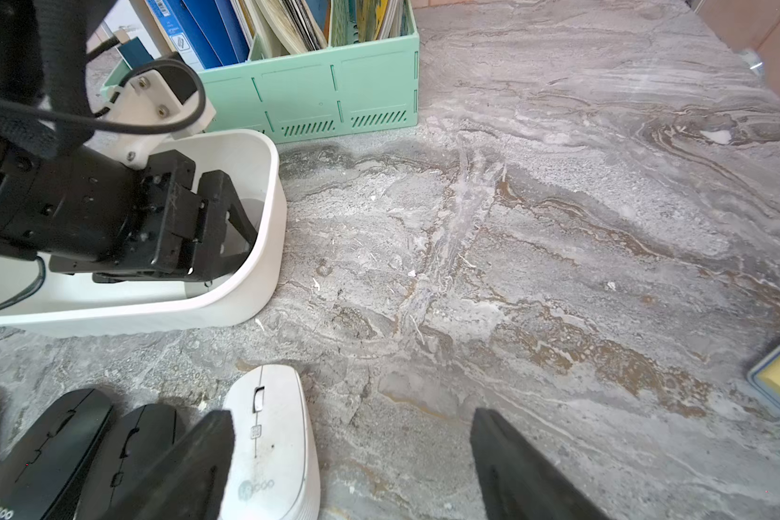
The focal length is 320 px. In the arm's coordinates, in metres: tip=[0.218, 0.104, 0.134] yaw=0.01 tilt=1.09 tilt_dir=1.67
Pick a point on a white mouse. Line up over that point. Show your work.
White mouse: pixel (270, 501)
Going straight down, the gripper lands at: (399, 460)
Offset right in the image ≈ -0.068 m
Offset up in the image ≈ -0.020 m
Image right, in the arm's axes = (cos(yaw), sin(yaw)) = (cos(0.01), sin(0.01)) = (1.000, 0.010)
Image up, in the arm's axes = (-sin(yaw), cos(yaw)) = (-0.010, 1.000)
Move = offset right × image right + offset up × image up = -0.068 × (1.000, 0.010) + (-0.020) × (-0.010, 1.000) = (-0.068, -0.021) m
New position = tip + move = (0.218, 0.104) + (-0.068, -0.021) = (0.150, 0.083) m
Distance to move = √((-0.068)² + (-0.021)²) = 0.071 m
Lined up to begin with (within 0.02 m)? 0.071 ≥ 0.02, so no
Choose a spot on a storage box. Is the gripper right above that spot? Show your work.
Storage box: pixel (340, 90)
Going straight down, the gripper lands at: (399, 460)
Offset right in the image ≈ -0.035 m
Offset up in the image ≈ 0.295 m
Image right, in the arm's axes = (cos(yaw), sin(yaw)) = (cos(0.01), sin(0.01)) = (1.000, 0.010)
Image up, in the arm's axes = (-sin(yaw), cos(yaw)) = (-0.010, 1.000)
Move = offset right × image right + offset up × image up = -0.035 × (1.000, 0.010) + 0.295 × (-0.010, 1.000) = (-0.038, 0.295) m
New position = tip + move = (0.218, 0.104) + (-0.038, 0.295) = (0.180, 0.399) m
Distance to move = √((-0.038)² + 0.295²) = 0.297 m
Lined up (within 0.02 m)? 0.297 ≥ 0.02, so no
